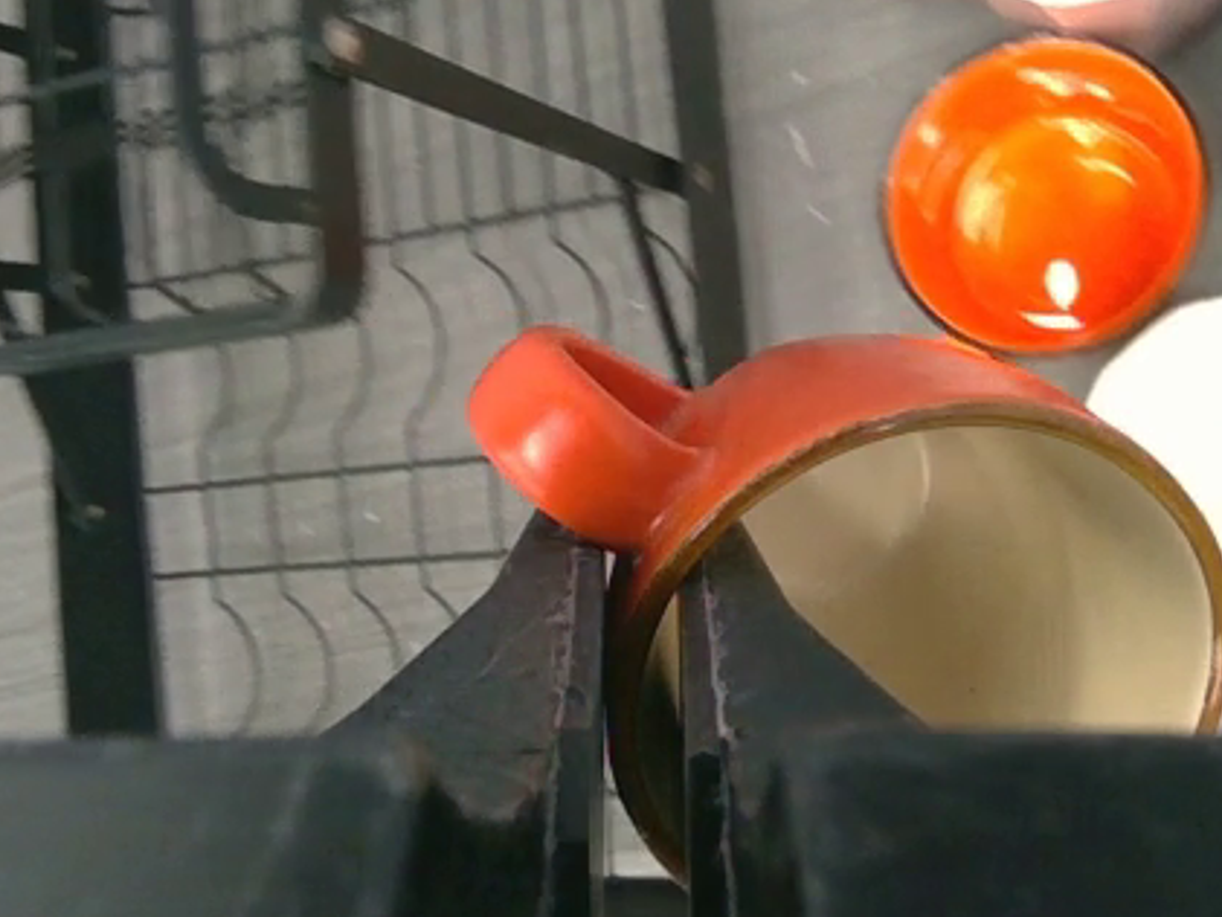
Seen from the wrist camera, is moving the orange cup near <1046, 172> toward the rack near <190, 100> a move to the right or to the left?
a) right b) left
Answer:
b
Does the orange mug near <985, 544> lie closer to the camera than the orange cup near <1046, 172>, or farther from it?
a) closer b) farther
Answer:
a
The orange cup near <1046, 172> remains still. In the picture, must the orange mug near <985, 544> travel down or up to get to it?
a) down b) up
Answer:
b
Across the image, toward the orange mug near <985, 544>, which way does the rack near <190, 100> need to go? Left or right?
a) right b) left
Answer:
a
